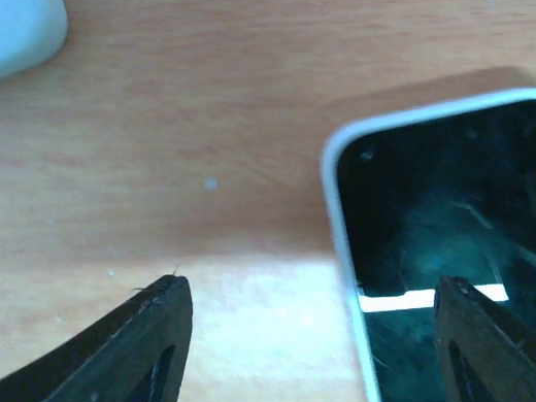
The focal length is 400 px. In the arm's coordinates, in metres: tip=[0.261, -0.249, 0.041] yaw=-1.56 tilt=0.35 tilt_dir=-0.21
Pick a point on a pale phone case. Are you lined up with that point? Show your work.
Pale phone case: pixel (26, 21)
Going straight down, the gripper lands at: (304, 249)
Error right in the picture ≈ -0.075 m
Error up in the picture ≈ 0.067 m
Picture right, in the arm's axes = (cos(yaw), sin(yaw)) = (cos(-1.56), sin(-1.56)) = (0.011, -1.000)
Picture up, in the arm's axes = (-sin(yaw), cos(yaw)) = (1.000, 0.011)
Move = error right × picture right + error up × picture up = -0.075 × (0.011, -1.000) + 0.067 × (1.000, 0.011) = (0.066, 0.076) m
Goal = tip + move = (0.261, -0.249) + (0.066, 0.076) = (0.327, -0.173) m
Length of the move = √(0.066² + 0.076²) = 0.101 m
Lined up (within 0.02 m)? 0.101 ≥ 0.02, so no
